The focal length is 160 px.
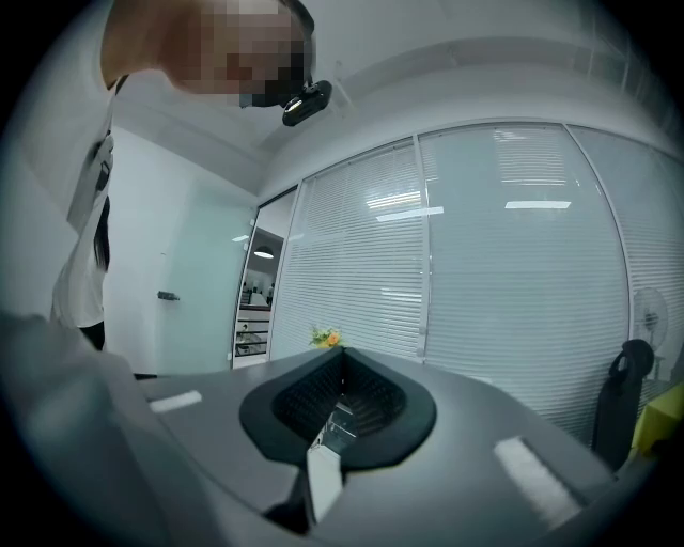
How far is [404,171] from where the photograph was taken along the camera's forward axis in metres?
0.883

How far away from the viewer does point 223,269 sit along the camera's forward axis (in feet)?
5.511

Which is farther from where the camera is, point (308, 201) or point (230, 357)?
point (230, 357)

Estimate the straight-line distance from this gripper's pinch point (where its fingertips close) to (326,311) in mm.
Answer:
894

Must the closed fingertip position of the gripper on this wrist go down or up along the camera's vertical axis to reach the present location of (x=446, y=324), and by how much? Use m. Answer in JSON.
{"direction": "down", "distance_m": 0.177}

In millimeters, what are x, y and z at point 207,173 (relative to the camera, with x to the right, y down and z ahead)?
(-1673, -1198, 1469)

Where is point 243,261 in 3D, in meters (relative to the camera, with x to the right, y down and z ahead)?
(-1.277, -0.113, 1.873)

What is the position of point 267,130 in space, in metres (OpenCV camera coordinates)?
(-1.095, -2.032, 1.787)

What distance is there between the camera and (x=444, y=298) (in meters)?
0.626

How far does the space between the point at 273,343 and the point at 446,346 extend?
1218 millimetres

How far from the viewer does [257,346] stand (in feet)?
7.355

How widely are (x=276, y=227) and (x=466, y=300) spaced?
256.8 centimetres

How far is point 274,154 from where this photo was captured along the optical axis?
7.369ft

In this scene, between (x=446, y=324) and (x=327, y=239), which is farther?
(x=327, y=239)

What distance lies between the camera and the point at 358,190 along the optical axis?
105.8cm

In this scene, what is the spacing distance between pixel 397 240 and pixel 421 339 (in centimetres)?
49.6

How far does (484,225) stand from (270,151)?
3014mm

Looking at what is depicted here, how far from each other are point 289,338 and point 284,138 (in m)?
2.749

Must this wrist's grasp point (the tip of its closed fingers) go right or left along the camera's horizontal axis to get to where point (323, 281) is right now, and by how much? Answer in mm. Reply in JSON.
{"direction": "left", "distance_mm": 120}

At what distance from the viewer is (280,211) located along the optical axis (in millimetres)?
2113

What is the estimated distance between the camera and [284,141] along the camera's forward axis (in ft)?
6.787

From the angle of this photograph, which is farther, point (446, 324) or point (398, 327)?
point (398, 327)

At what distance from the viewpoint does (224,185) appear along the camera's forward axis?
5.442 ft

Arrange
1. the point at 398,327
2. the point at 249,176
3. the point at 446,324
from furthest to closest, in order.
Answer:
the point at 249,176
the point at 398,327
the point at 446,324

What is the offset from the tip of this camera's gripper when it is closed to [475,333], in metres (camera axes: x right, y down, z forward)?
(0.541, 0.205, 0.412)

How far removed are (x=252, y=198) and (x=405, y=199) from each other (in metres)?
2.064

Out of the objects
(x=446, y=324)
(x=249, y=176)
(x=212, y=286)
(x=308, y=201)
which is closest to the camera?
(x=446, y=324)
